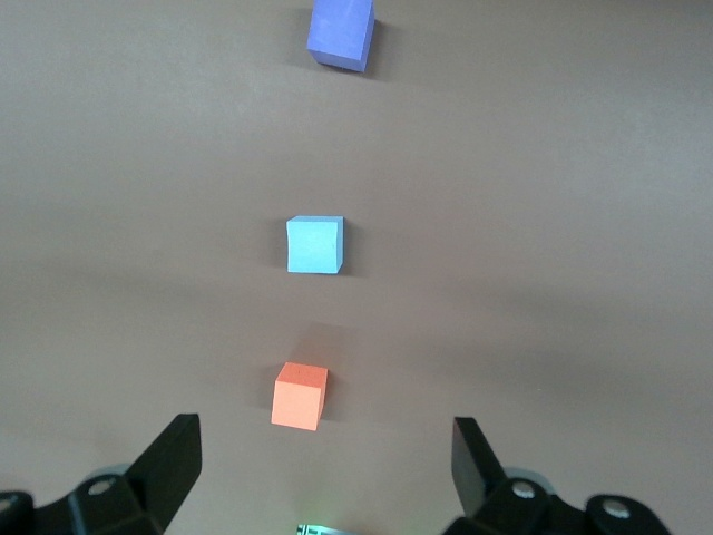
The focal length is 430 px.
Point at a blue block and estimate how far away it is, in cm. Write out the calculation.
Pixel: (342, 22)
Endpoints: (311, 27), (371, 37)
Size in pixels = sqrt((371 - 311)^2 + (37 - 27)^2) = 61 px
Actual size: about 6.5 cm
Depth = focal length * actual size / size in pixels = 430 * 6.5 / 61 = 45.8 cm
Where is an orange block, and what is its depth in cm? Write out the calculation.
Pixel: (301, 383)
Endpoints: (294, 427), (303, 364)
Size in pixels = sqrt((303 - 294)^2 + (427 - 364)^2) = 64 px
Actual size: about 8.3 cm
Depth = focal length * actual size / size in pixels = 430 * 8.3 / 64 = 55.8 cm
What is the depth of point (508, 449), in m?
0.61
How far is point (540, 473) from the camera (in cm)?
61.9
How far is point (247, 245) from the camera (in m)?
0.57
